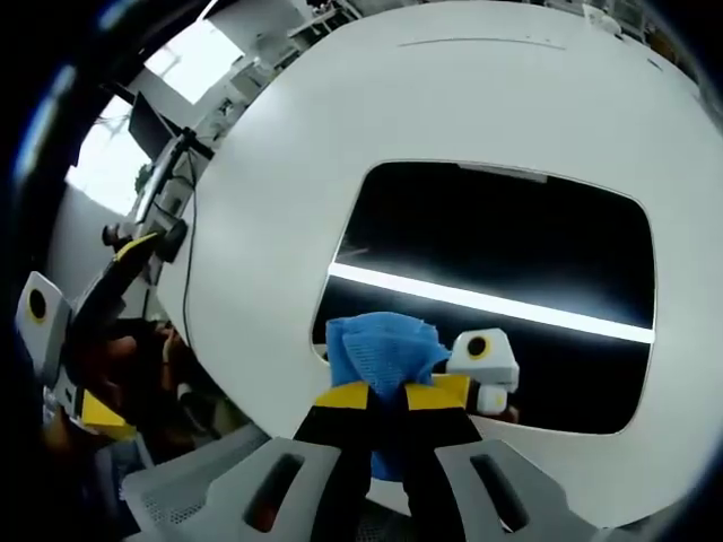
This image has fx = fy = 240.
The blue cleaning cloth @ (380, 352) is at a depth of 10.2 centimeters.
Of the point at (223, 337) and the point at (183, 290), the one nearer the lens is the point at (223, 337).
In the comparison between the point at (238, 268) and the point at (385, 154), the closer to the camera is the point at (385, 154).
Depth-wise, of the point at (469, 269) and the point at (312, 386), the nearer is the point at (469, 269).
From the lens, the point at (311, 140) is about 25.1 centimeters away.
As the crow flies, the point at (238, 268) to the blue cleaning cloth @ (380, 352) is 20.5 centimeters.
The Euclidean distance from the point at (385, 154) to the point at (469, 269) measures 12.8 centimeters.
